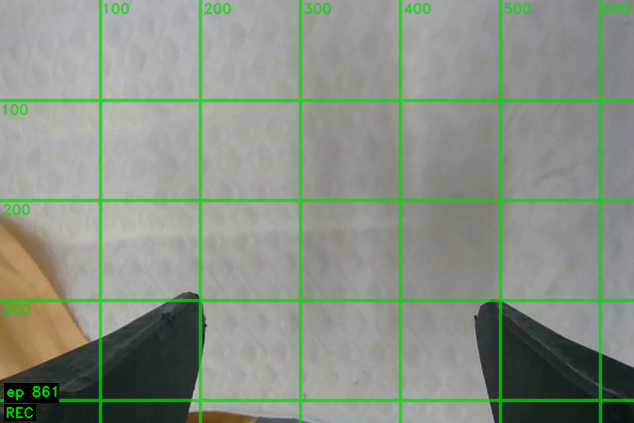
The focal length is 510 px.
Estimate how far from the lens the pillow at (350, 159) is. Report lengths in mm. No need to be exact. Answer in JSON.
{"result_mm": 212}
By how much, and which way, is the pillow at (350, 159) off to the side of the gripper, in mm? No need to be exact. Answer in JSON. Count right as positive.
{"right_mm": 4}
